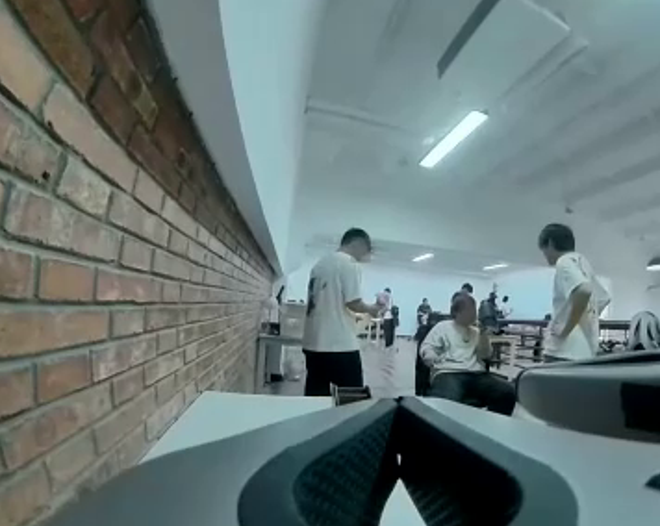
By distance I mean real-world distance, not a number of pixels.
Question: The spot at (139, 213) from the spot at (414, 226), distance? No need to be exact.
Answer: 3714 millimeters

Question: The spot at (577, 282) from the spot at (462, 347), distance? No need to be exact.
Answer: 1133 millimeters

Question: The spot at (477, 456) from the spot at (447, 328), distance? No need to be exact.
Answer: 2361 millimeters

Question: From this vantage point, how far off is the spot at (414, 226)? No need to be exact.
Answer: 3828 millimeters

Question: what depth is the spot at (462, 347) at
No need to be exact.
Answer: 2026 millimeters

